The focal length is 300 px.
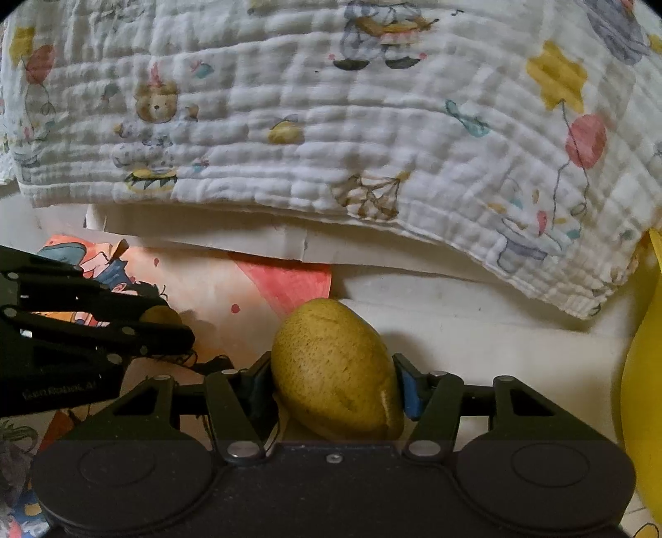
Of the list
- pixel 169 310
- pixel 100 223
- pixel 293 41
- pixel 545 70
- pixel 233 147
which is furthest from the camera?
pixel 100 223

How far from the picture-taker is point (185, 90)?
4.81 inches

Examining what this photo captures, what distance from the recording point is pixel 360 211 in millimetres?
148

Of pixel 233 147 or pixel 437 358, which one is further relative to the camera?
pixel 437 358

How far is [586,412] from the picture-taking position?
0.13 metres

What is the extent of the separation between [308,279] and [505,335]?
139mm

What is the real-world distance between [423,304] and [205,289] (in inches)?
6.01

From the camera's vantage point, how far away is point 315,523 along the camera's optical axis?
0.04m

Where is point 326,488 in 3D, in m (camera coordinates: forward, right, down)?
(0.046, -0.001, 0.035)

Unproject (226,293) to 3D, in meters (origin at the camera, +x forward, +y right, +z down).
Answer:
(0.208, -0.076, 0.005)

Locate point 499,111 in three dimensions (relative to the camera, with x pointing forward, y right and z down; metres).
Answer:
(0.099, 0.068, -0.071)

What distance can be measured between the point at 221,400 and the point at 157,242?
0.20 meters

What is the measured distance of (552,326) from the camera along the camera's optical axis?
0.18 meters

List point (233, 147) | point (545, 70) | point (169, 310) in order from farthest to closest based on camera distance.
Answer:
point (169, 310), point (233, 147), point (545, 70)

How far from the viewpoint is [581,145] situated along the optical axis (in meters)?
0.09

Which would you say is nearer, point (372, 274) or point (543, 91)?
point (543, 91)

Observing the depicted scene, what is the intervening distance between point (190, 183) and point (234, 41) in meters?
0.08

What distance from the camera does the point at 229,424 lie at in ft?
0.21

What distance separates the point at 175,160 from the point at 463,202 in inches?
5.97

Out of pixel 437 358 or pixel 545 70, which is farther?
pixel 437 358

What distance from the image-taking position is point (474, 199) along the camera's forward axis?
0.12 meters

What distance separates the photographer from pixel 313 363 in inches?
4.32

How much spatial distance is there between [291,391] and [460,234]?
0.10 m
